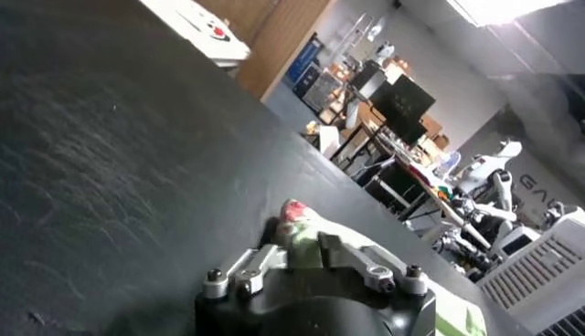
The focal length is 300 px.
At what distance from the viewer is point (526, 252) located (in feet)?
4.546

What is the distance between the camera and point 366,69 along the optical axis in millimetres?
3029

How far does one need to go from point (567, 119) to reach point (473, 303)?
25.612 feet

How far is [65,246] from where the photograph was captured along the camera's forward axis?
0.470 ft

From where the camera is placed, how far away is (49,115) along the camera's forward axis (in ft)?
0.647

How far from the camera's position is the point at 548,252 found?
1289 mm

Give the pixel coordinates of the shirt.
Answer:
(306,232)

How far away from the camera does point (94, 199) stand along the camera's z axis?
0.173 m

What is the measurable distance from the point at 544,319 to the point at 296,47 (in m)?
1.349

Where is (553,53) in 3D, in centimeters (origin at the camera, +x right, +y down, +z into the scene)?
(424.2, -187.8, 484.4)

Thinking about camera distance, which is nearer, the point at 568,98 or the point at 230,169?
the point at 230,169

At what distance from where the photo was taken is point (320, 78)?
6.298 m

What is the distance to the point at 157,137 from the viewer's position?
0.265 metres

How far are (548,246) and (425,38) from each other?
643.6 cm

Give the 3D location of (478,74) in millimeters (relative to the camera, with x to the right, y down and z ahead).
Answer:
(4027, -2048, 6458)

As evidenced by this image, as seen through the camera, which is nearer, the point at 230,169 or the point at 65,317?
the point at 65,317

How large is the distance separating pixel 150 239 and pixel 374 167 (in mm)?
2204

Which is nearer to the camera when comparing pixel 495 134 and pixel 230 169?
pixel 230 169
